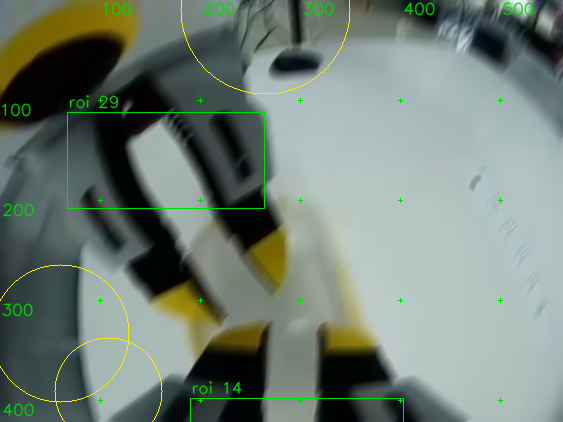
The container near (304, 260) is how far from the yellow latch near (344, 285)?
4.8 centimeters
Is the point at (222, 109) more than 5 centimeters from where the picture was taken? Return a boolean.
true
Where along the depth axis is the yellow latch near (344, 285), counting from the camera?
21.9 centimeters
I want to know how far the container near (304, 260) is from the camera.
23.8 centimeters
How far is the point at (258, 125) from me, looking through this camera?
8.6 centimeters
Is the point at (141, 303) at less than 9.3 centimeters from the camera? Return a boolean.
false
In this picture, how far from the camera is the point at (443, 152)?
28.4 centimeters
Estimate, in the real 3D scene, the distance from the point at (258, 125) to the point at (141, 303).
25.6 centimeters
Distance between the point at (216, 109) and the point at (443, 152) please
33.7 centimeters
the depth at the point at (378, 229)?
24.2 centimeters
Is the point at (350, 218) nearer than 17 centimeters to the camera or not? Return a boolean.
false
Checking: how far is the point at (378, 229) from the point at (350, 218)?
3.4 centimeters
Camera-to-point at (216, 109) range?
7.6 centimeters
